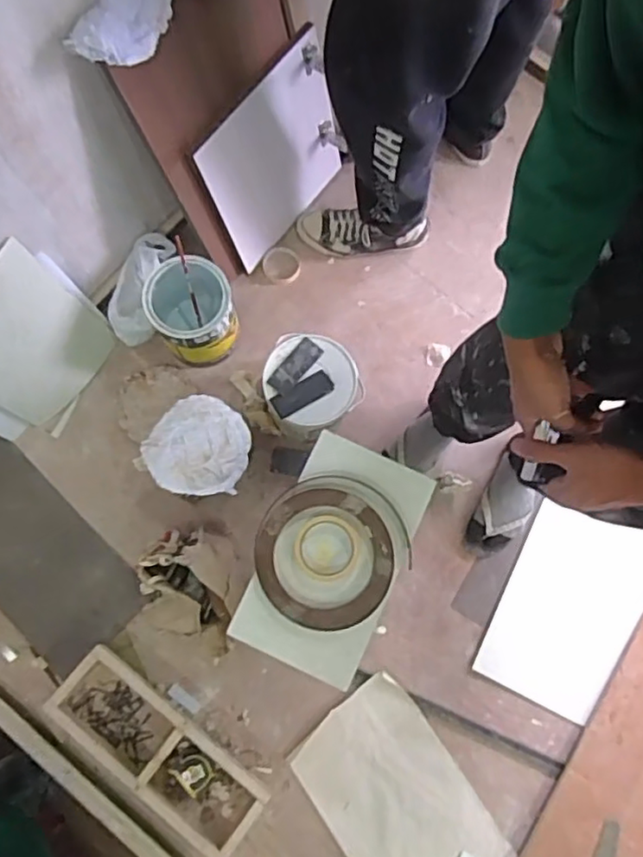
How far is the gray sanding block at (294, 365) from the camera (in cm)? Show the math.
Endpoints: (315, 343), (274, 390)
Physical span ≈ 11.3 cm
Span in pixels = √((315 − 274)² + (390 − 343)²) = 62 px
Focal length ≈ 630 px
Depth = focal length × physical span ÷ span in pixels = 630 × 11.3 ÷ 62 = 114.8 cm
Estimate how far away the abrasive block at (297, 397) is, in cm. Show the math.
Endpoints: (275, 410), (330, 378)
Physical span ≈ 11.5 cm
Span in pixels = √((330 − 275)² + (410 − 378)²) = 64 px
Depth = focal length × physical span ÷ span in pixels = 630 × 11.5 ÷ 64 = 113.2 cm
